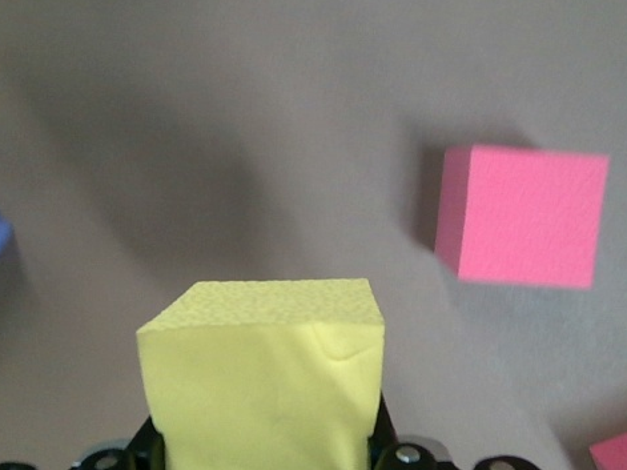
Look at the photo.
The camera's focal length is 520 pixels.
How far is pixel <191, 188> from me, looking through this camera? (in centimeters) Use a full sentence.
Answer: The camera is separated from pixel <191, 188> by 29cm.
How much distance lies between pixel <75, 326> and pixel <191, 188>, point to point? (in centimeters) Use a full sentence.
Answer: distance from pixel <75, 326> to pixel <191, 188> is roughly 11cm
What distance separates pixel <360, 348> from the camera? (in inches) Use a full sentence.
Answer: Pixel <360, 348> appears at a camera distance of 5in.
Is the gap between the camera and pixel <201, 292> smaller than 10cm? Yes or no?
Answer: no
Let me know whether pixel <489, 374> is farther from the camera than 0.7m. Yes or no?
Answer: no
